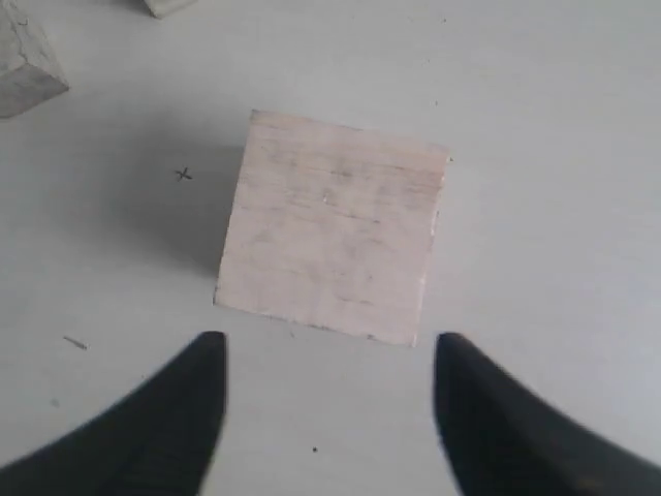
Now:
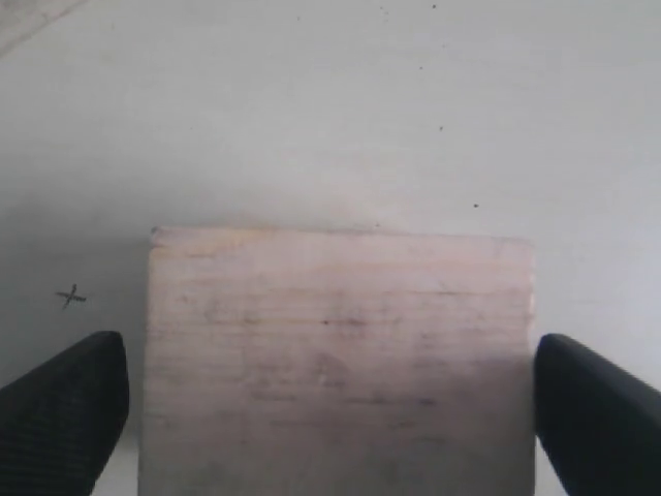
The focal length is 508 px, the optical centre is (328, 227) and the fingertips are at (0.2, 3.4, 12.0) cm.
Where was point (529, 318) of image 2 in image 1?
[439, 188]
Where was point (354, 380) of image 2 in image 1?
[341, 204]
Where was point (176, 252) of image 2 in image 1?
[262, 123]
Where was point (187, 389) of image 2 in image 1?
[257, 192]
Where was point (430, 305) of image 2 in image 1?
[387, 172]
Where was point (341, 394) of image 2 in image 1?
[333, 209]
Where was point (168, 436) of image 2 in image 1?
[244, 214]
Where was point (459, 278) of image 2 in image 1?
[405, 161]
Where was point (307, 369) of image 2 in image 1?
[318, 193]
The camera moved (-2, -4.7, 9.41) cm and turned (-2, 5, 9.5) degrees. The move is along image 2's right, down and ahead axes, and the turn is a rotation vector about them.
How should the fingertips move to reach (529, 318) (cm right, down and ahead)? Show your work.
Match in image 1: (439, 188)
Lens distortion: small
With the camera's turn undone = (439, 188) rotated by (2, -5, -9.5) degrees = (385, 157)
Disparity in y = 157 - 318 = -161 px
Pixels from centre = 157 - 227 = -70 px
Depth = (focal length · move down - pixels from centre · move ahead) / disparity = (508 · (-4.7) - (-70) · 9.41) / (-161) = (-2387.6 - (-658.7)) / (-161) = -1728.9 / (-161) = 10.7 cm
Right of the camera = (x - centre x) · depth / focal length = (529 - 328) · 10.7 / 508 = 4.2 cm
Down from the camera = (y - centre y) · depth / focal length = (318 - 227) · 10.7 / 508 = 1.9 cm
From the fingertips = (right, down, depth) - fingertips = (4.2, 1.9, 10.7) - (0.2, 3.4, 12.0) = (4.0, -1.5, -1.3) cm
If I closed now, would that point be between the fingertips? no
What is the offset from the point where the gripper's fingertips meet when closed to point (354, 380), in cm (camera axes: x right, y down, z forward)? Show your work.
Match in image 1: (341, 204)
Lens distortion: small
With the camera's turn undone = (341, 204) rotated by (2, -5, -9.5) degrees = (291, 188)
Disparity in y = 188 - 380 = -192 px
Pixels from centre = 188 - 227 = -39 px
Depth = (focal length · move down - pixels from centre · move ahead) / disparity = (508 · (-4.7) - (-39) · 9.41) / (-192) = (-2387.6 - (-366.99)) / (-192) = -2020.61 / (-192) = 10.5 cm
Right of the camera = (x - centre x) · depth / focal length = (354 - 328) · 10.5 / 508 = 0.5 cm
Down from the camera = (y - centre y) · depth / focal length = (380 - 227) · 10.5 / 508 = 3.2 cm
From the fingertips = (right, down, depth) - fingertips = (0.5, 3.2, 10.5) - (0.2, 3.4, 12.0) = (0.3, -0.2, -1.5) cm
If I closed now, would that point be between the fingertips? yes
